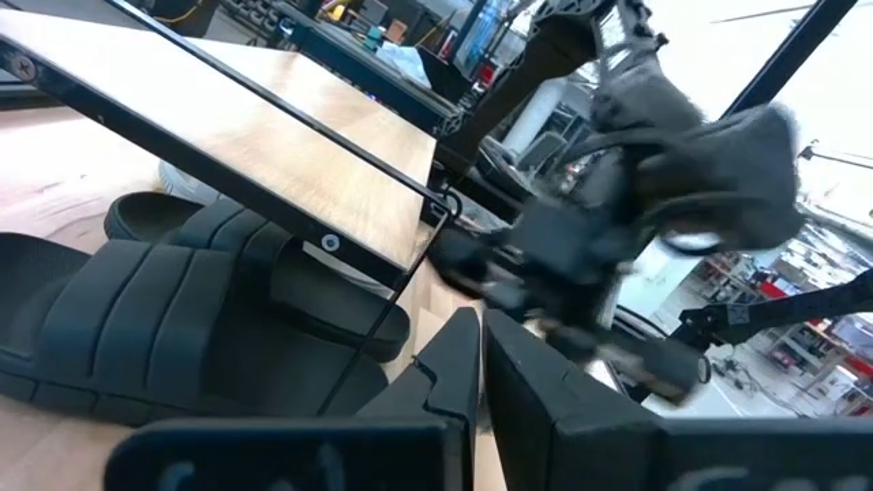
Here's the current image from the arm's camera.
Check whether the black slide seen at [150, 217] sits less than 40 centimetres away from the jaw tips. yes
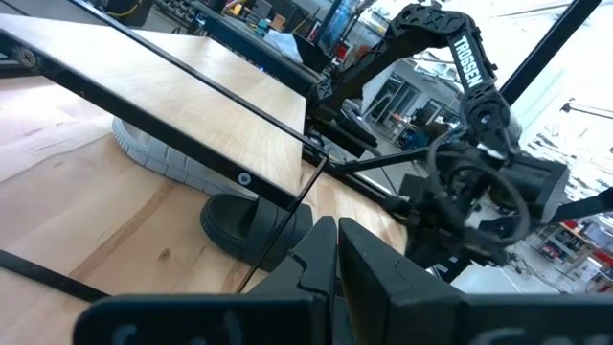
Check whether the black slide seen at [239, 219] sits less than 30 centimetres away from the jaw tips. yes
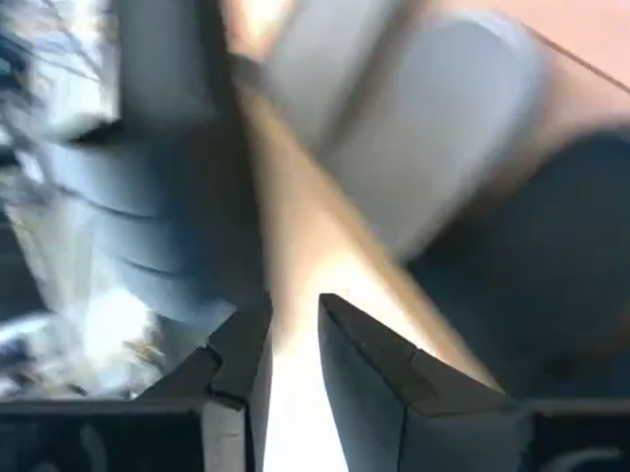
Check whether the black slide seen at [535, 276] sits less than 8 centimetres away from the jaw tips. no
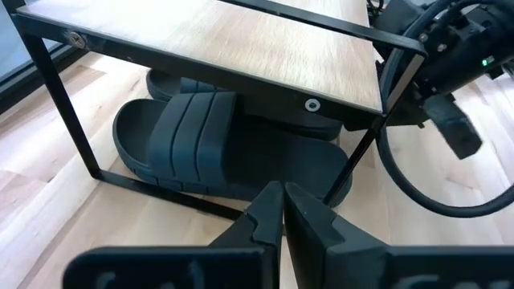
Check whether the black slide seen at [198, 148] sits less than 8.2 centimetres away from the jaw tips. no
